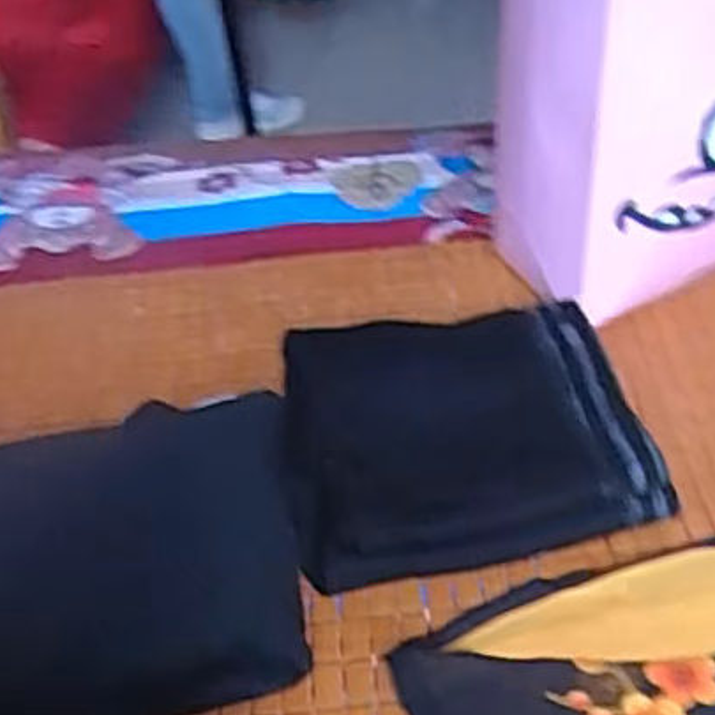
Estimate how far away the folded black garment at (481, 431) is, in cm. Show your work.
Opposite edges: (292, 505), (655, 443)
Actual size ≈ 29.3 cm
Size in the image = √((655 − 292)² + (505 − 443)²) = 368 px
Focal length ≈ 1030 px
Distance = focal length × actual size ÷ size in the image = 1030 × 29.3 ÷ 368 = 82.0 cm
